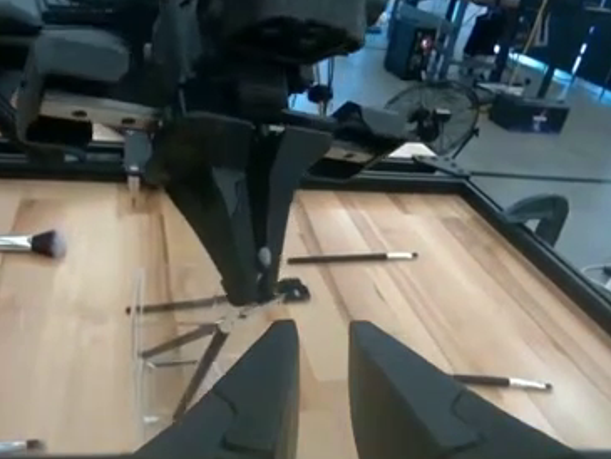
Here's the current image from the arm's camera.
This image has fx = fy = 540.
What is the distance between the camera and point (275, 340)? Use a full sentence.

The distance between the lens and point (275, 340) is 91 mm.

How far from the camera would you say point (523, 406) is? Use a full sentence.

Point (523, 406) is at a depth of 401 mm.

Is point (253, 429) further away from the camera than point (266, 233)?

no

